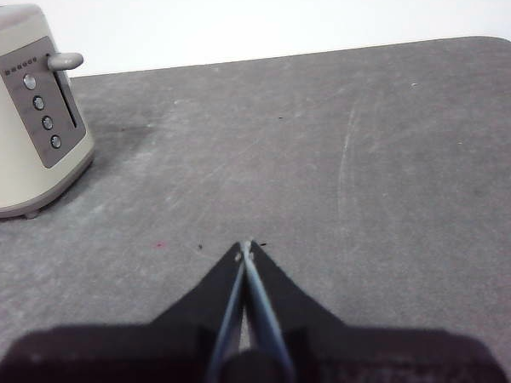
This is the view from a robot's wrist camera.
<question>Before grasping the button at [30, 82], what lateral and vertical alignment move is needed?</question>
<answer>19.7 cm to the left and 2.6 cm up</answer>
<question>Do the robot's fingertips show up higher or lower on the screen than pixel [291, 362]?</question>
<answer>higher</answer>
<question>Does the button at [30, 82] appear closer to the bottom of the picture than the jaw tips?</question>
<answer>no</answer>
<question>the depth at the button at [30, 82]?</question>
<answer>35.4 cm</answer>
